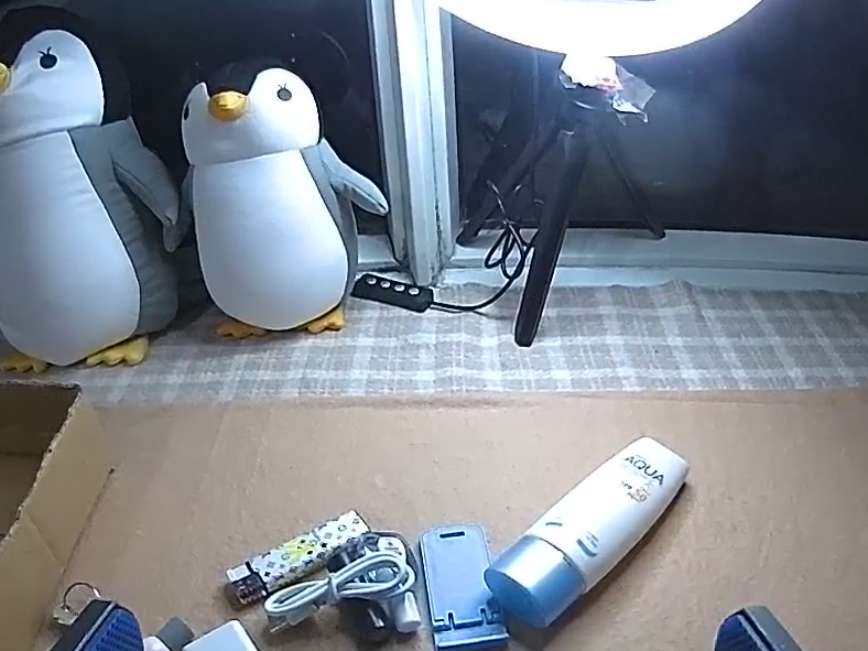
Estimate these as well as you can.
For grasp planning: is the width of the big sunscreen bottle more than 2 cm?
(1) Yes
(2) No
(1) Yes
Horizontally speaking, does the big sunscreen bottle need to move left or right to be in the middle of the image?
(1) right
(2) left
(2) left
